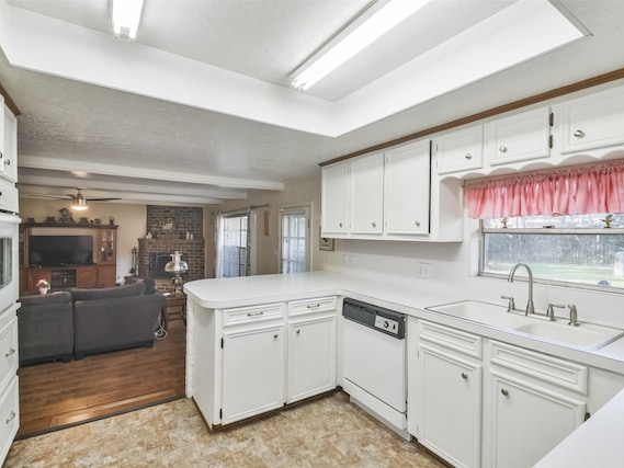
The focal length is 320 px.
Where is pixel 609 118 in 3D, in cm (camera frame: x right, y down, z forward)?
(138, -54, 156)

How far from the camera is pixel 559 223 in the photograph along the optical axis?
2048mm

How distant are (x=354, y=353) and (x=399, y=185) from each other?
1.38 m

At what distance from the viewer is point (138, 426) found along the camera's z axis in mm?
2257

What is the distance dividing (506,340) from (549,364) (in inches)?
7.5

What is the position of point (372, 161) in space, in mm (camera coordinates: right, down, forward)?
(520, -633, 2821)

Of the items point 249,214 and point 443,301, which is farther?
point 249,214

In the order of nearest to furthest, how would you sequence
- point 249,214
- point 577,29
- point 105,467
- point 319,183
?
point 577,29 < point 105,467 < point 319,183 < point 249,214

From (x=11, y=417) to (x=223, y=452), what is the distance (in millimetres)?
1294

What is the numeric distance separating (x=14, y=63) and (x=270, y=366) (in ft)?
7.42

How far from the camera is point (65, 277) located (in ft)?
23.4

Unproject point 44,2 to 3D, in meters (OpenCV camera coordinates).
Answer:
(-1.16, -1.00, 1.33)

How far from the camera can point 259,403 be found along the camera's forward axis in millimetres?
2330

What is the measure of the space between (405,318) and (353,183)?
1.37 meters

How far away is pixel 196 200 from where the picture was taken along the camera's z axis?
22.2ft

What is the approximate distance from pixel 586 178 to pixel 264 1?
190 centimetres

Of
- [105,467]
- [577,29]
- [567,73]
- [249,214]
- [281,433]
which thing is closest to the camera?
[577,29]

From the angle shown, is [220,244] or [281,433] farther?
[220,244]

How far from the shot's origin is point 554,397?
1486mm

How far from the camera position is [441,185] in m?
2.30

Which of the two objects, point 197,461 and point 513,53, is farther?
point 197,461

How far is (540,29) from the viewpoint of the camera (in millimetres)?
1367

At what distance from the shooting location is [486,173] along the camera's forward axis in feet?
6.68
